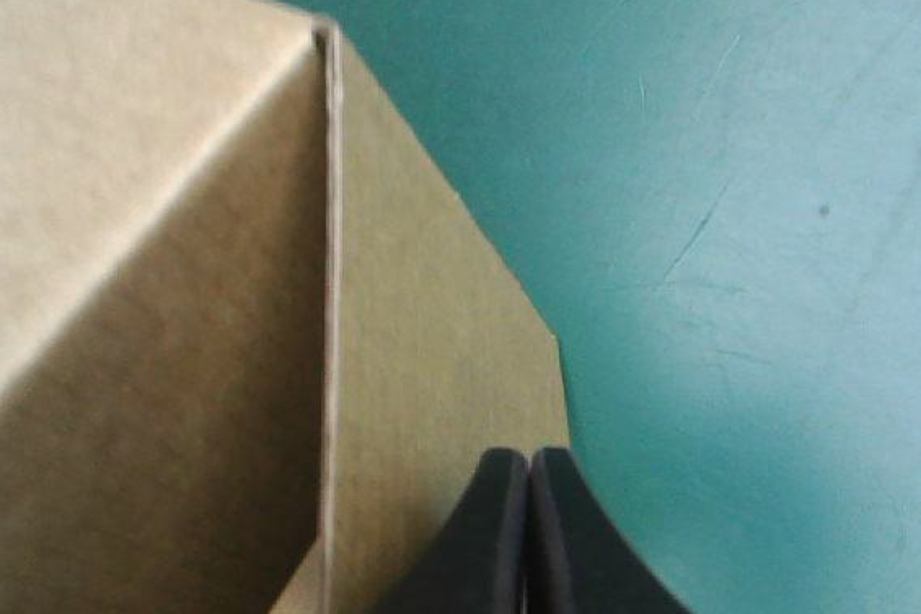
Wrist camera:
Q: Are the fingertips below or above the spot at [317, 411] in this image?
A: Below.
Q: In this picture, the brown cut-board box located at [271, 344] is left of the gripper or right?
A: Left.
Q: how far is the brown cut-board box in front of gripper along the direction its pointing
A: Around 0.3 inches.
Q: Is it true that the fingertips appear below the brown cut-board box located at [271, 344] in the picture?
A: Yes.
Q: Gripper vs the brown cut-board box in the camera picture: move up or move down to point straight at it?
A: Up.
